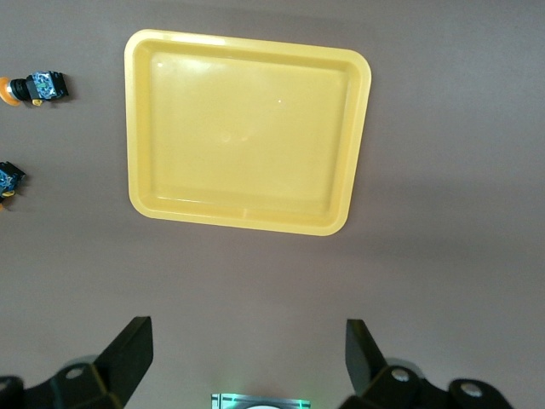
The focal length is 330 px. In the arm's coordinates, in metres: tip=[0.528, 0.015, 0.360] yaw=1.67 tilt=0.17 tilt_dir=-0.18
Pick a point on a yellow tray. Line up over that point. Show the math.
Yellow tray: at (244, 128)
Spot straight below the gripper: (275, 179)
Error right in the image ≈ -0.044 m
Error up in the image ≈ 0.079 m
Image right, in the arm's axes = (cos(yaw), sin(yaw)) = (cos(1.67), sin(1.67)) = (-0.099, 0.995)
Image up, in the arm's axes = (-sin(yaw), cos(yaw)) = (-0.995, -0.099)
Move = error right × image right + error up × image up = -0.044 × (-0.099, 0.995) + 0.079 × (-0.995, -0.099) = (-0.074, -0.052) m
New position = tip + move = (0.528, 0.015) + (-0.074, -0.052) = (0.454, -0.037) m
Length of the move = √((-0.074)² + (-0.052)²) = 0.090 m
Lined up already (within 0.02 m)? 0.090 ≥ 0.02, so no
